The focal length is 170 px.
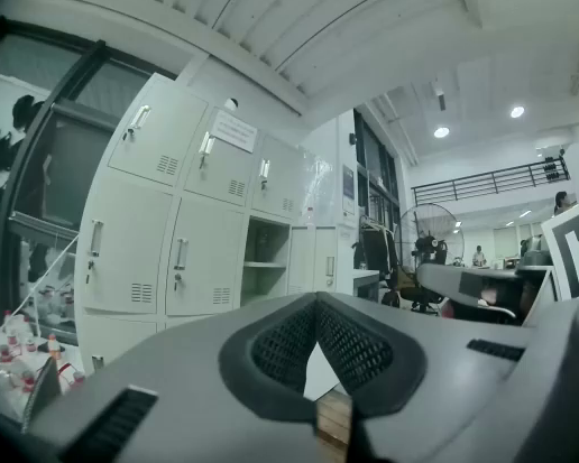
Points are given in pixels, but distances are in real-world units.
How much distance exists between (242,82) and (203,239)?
1476 millimetres

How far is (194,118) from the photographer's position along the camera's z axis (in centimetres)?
59.7

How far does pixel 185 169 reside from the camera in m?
0.594

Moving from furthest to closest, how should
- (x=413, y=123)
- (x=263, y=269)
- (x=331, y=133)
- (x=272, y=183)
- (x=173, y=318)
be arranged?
(x=413, y=123)
(x=331, y=133)
(x=263, y=269)
(x=272, y=183)
(x=173, y=318)

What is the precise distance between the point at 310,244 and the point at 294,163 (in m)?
0.501

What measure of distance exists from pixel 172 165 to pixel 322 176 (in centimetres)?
102.1

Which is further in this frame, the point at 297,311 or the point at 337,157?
the point at 337,157

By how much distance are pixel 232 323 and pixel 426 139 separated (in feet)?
24.393

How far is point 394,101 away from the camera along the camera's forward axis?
11.184 ft

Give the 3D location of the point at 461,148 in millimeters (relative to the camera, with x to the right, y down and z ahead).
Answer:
(6522, -3069, 3998)

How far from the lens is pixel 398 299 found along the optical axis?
2.322 m

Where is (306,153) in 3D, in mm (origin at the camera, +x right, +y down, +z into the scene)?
(118, -580, 1164)

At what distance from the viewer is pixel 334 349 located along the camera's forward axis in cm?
8.8

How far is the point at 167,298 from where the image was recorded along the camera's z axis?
0.542m

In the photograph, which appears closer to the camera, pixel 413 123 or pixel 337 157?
pixel 337 157

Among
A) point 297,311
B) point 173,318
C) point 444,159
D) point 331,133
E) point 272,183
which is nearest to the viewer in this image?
point 297,311

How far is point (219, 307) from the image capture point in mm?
669

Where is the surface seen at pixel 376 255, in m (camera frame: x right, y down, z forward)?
(1.258, 0.371, 2.279)

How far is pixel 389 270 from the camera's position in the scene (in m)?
2.291

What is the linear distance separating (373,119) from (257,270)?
16.811ft

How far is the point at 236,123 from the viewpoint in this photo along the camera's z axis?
2.371 ft

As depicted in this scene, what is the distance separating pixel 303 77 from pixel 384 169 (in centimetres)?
464.4

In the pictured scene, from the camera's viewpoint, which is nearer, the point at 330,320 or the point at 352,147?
the point at 330,320
